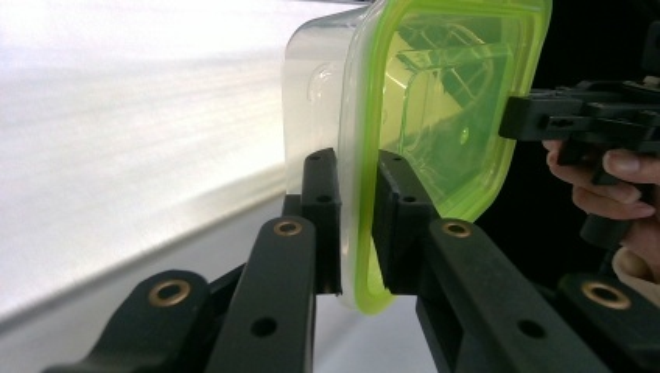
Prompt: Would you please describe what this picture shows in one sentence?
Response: A black gripper holds the edge of a clear plastic container with a yellow-green lid, while a hand and another black gripper are visible on the right.

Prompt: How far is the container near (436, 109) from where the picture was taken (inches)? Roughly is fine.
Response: 7 inches

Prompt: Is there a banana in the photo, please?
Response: No, there isn't.

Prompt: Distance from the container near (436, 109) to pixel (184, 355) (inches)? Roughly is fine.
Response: 7 inches

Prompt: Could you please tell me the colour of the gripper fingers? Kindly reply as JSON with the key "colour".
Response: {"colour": "black"}

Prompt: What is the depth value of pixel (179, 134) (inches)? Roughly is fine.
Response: 14 inches

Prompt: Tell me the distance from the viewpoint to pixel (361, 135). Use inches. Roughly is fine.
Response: 4 inches

